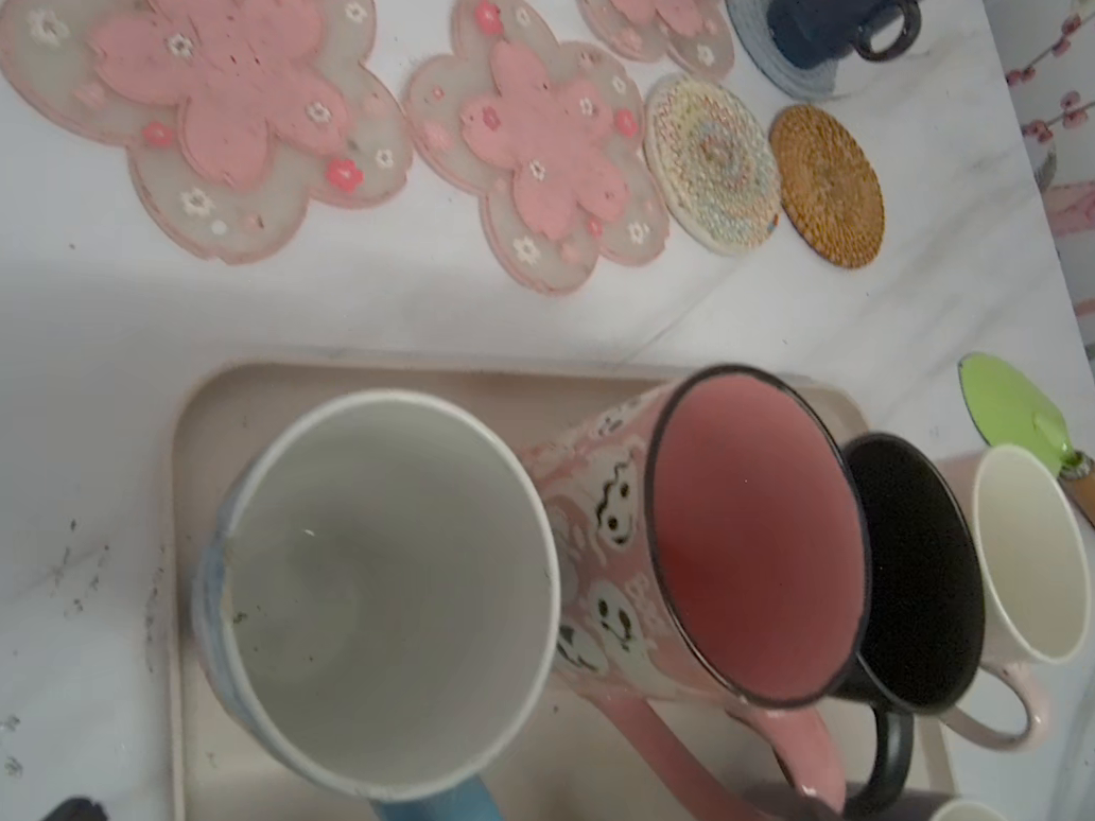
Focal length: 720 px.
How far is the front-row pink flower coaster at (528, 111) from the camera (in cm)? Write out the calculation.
Actual span: about 14.3 cm
Edge pixels: (454, 16), (633, 264)
Apparent span = sqrt((633 - 454)^2 + (264 - 16)^2) = 306 px
Distance from the camera = focal length * actual span / apparent span = 720 * 14.3 / 306 = 33.6 cm
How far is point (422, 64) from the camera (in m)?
0.335
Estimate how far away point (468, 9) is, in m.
0.353
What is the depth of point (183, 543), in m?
0.236
